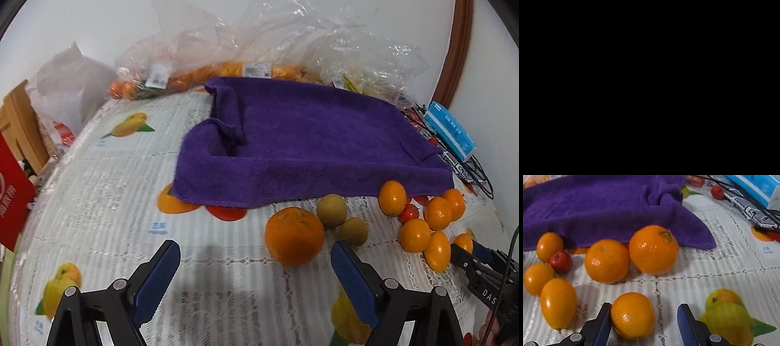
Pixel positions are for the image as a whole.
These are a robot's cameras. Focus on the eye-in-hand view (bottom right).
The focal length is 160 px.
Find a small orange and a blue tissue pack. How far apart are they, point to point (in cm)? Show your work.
Small orange: pixel (633, 315), depth ≈ 9.8 cm
Blue tissue pack: pixel (756, 179), depth ≈ 20.8 cm
Offset across the image ≈ 28.6 cm
Depth offset = 20.8 − 9.8 = 11.0 cm
Total distance = √(offset across the image² + depth offset²) = √(28.6² + 11.0²) = 30.6 cm
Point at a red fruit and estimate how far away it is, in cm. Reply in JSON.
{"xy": [560, 261], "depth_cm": 14.5}
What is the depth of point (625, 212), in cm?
15.7
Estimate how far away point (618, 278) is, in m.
0.14
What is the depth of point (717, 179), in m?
0.26
